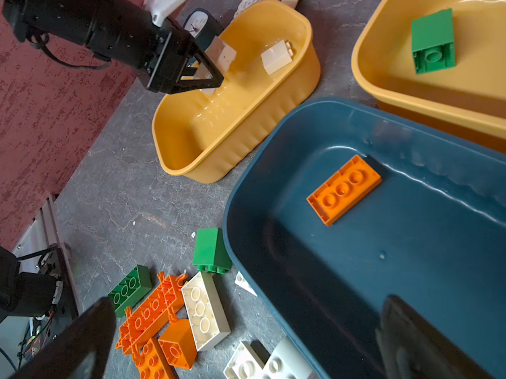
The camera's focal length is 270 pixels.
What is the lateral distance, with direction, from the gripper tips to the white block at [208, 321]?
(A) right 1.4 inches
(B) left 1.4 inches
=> B
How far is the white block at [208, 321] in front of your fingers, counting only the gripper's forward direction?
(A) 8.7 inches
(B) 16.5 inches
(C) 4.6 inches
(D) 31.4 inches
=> C
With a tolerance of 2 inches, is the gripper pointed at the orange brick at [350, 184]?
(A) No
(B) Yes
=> A
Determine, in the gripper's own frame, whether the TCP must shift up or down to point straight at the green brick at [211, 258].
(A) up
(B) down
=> B
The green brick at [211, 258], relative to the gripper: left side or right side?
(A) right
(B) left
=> B
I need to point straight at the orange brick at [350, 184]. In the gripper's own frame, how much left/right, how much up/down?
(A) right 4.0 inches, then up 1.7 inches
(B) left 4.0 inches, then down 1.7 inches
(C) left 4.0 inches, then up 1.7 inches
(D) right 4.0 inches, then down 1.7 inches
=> D
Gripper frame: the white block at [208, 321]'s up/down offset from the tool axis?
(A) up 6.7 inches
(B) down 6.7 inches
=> B
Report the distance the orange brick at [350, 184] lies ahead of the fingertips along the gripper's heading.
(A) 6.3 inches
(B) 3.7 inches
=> A
